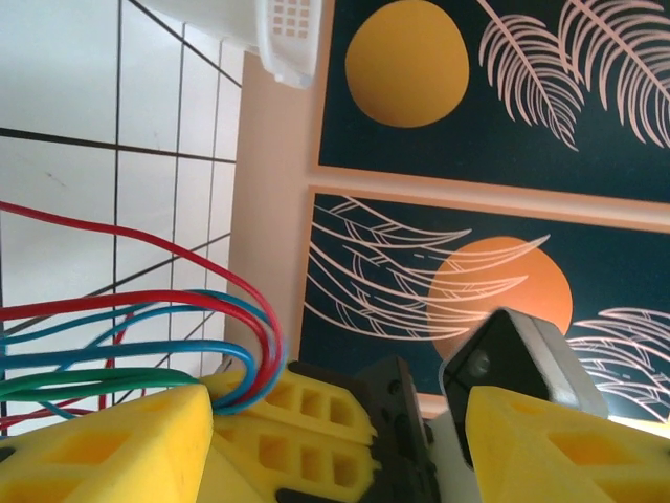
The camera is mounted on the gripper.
The spot at pixel (x=626, y=386) has a depth from the camera of 0.669 metres.
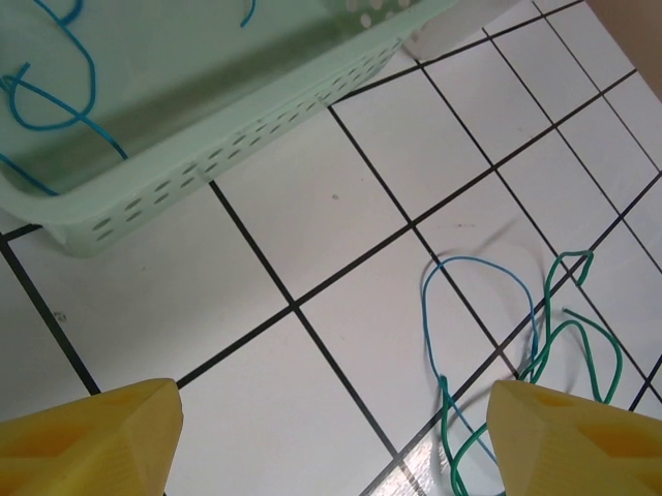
The spot at pixel (x=427, y=415) has a depth from the camera of 0.233 metres.
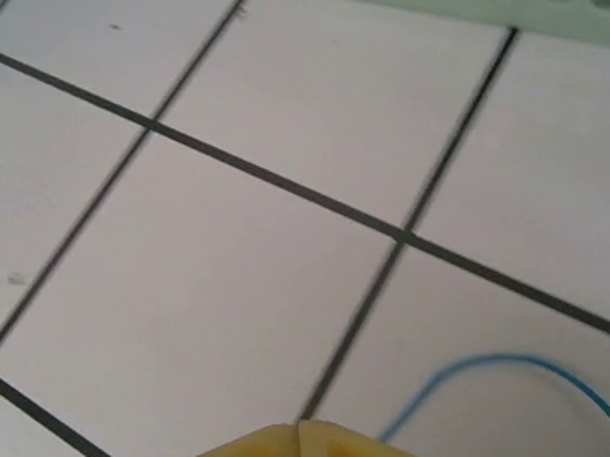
The spot at pixel (x=573, y=283) has a depth from the camera of 0.183 metres.
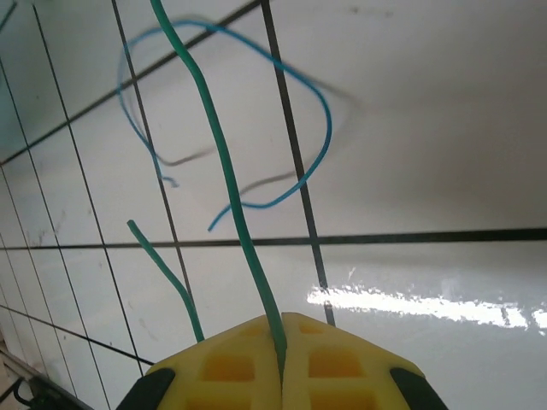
The spot at pixel (x=469, y=343) has a depth from the camera of 0.116 metres.
